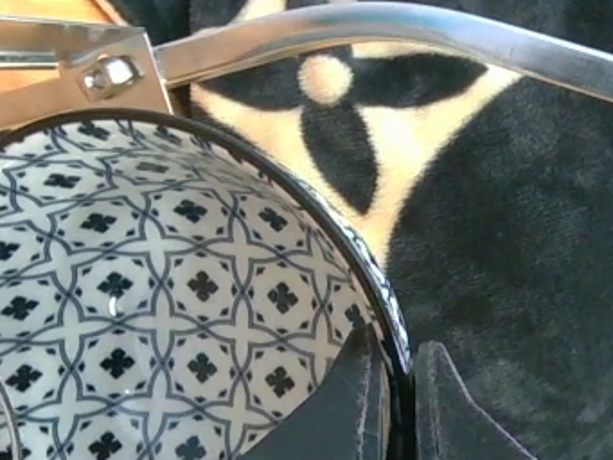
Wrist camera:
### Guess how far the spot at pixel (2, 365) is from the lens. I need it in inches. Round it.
6 in.

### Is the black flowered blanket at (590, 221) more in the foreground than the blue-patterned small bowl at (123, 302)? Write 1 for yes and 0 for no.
0

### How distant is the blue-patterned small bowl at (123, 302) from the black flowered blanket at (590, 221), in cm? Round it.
19 cm.

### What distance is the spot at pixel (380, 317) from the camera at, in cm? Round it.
12 cm.

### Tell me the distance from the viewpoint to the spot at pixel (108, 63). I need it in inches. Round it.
8 in.

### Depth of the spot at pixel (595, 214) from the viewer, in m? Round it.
0.27 m.

